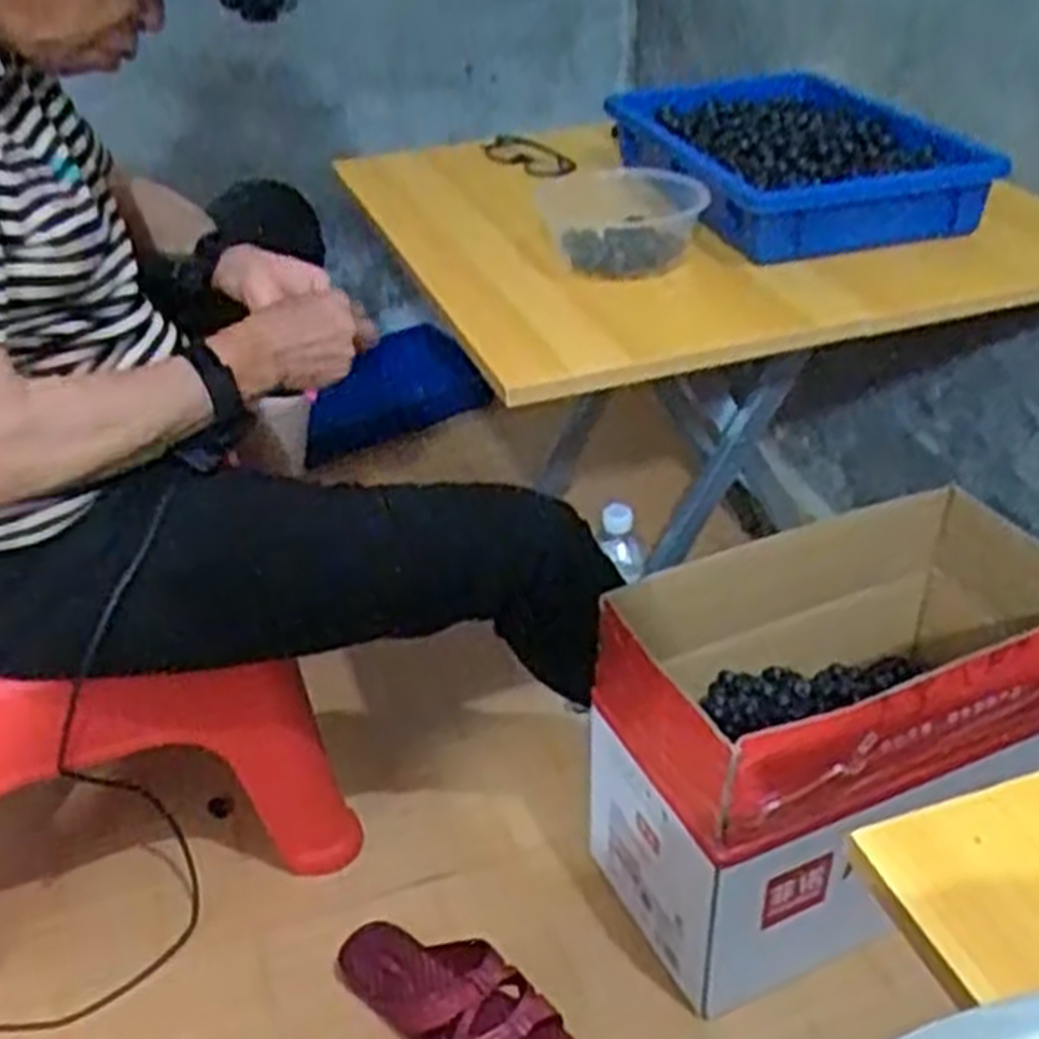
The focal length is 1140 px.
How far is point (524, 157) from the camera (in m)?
1.304
